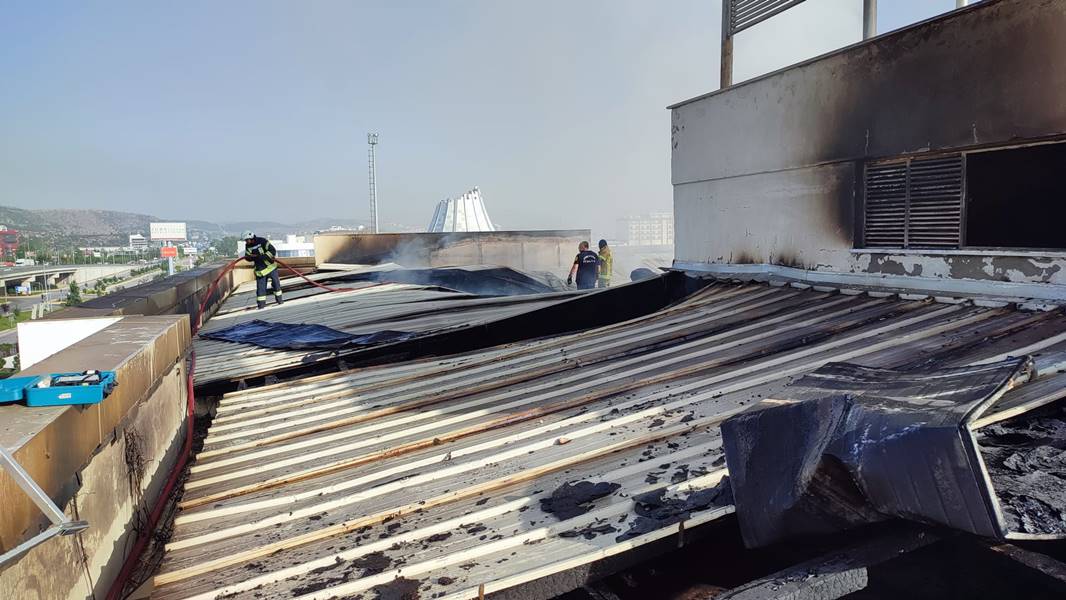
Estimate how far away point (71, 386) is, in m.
2.357
